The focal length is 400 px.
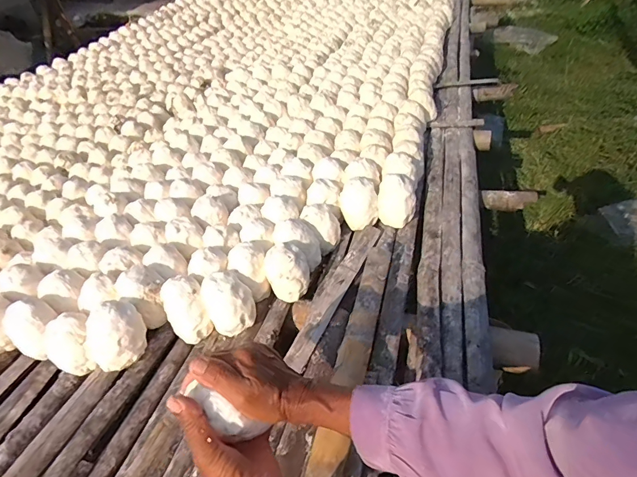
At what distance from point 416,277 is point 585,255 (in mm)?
949

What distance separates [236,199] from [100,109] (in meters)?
0.76

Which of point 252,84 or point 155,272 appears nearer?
point 155,272

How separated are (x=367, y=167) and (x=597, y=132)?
1564mm

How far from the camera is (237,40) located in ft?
5.91

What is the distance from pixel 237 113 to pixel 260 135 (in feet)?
0.48

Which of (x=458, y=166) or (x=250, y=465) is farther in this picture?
(x=458, y=166)

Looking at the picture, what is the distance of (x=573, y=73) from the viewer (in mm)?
2339

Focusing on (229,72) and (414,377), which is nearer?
(414,377)

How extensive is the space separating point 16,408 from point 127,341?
0.20 m

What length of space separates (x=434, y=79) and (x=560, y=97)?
1.47m

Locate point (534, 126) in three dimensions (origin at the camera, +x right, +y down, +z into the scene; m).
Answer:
(1.162, -0.602, 2.082)

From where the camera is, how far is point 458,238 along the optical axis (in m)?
0.79

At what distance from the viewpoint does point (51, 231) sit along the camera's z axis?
2.801ft

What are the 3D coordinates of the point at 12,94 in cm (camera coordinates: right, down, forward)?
(-107.9, -51.0, 148.1)

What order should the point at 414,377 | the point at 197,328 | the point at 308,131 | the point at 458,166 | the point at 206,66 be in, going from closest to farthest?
1. the point at 414,377
2. the point at 197,328
3. the point at 458,166
4. the point at 308,131
5. the point at 206,66

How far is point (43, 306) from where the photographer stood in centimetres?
72.1

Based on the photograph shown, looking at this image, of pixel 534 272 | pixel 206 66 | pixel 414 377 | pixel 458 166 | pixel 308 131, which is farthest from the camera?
pixel 206 66

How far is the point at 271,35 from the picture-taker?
1822mm

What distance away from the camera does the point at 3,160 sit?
1145 mm

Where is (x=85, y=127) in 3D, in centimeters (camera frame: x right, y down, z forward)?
(-71.0, -33.9, 126.5)

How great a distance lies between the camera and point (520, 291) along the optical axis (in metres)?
1.34

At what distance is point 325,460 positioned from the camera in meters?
0.50
